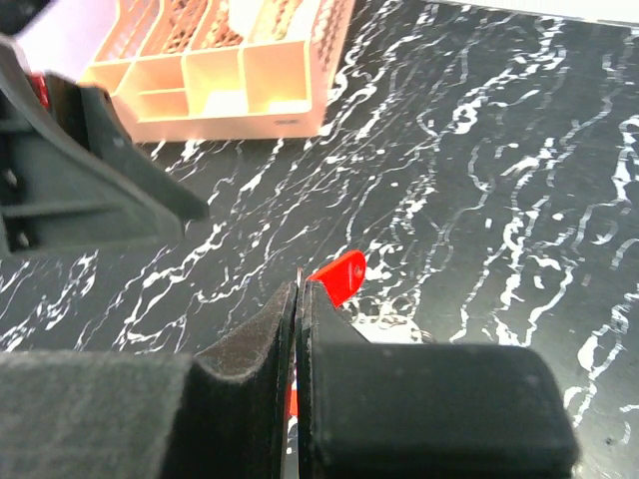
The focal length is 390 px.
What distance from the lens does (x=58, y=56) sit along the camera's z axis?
1.993ft

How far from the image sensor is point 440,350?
3.4 cm

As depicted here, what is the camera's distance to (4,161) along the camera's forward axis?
0.583ft

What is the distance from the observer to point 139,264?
1.514ft

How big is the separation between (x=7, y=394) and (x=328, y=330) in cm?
6.7

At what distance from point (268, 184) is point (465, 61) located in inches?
11.00

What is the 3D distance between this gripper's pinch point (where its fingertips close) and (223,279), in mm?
287

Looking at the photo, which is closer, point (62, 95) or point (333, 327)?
point (333, 327)

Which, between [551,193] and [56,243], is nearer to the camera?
[56,243]

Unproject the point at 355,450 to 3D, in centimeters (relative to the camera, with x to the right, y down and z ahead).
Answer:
(0.3, 1.6, 2.9)

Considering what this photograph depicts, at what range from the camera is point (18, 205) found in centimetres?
18.3

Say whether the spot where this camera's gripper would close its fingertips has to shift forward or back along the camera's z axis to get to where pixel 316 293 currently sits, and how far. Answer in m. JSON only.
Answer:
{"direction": "back", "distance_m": 0.025}

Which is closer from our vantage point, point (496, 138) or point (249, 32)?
point (496, 138)

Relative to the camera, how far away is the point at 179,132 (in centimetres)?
52.6

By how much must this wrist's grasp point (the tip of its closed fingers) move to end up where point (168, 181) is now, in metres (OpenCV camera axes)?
(-0.103, -0.062, 0.137)

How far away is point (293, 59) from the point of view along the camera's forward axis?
0.454 meters

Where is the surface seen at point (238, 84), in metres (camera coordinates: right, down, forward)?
(-0.106, -0.206, 0.506)

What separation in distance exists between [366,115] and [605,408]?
0.365 m

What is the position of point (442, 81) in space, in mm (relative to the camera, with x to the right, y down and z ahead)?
(145, -192, 463)

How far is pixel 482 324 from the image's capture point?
1.076 ft

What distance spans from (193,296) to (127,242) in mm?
227

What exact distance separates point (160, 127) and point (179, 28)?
0.547 feet

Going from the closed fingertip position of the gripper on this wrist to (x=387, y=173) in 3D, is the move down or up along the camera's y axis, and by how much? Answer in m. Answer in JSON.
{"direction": "up", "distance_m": 0.092}

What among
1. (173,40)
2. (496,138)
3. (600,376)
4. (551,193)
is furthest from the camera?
(173,40)

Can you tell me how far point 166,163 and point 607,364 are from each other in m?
0.526

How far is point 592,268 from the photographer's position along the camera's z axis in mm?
324

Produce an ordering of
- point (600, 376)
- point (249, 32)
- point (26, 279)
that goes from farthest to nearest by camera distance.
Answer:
point (26, 279), point (249, 32), point (600, 376)
